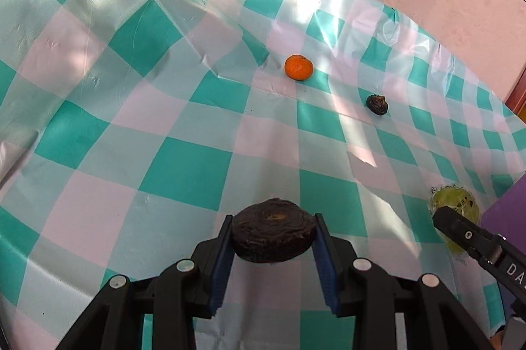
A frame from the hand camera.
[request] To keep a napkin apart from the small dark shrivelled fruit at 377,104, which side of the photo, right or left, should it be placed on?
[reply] left
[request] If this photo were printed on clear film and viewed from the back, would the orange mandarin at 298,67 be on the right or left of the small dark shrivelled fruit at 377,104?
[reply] right
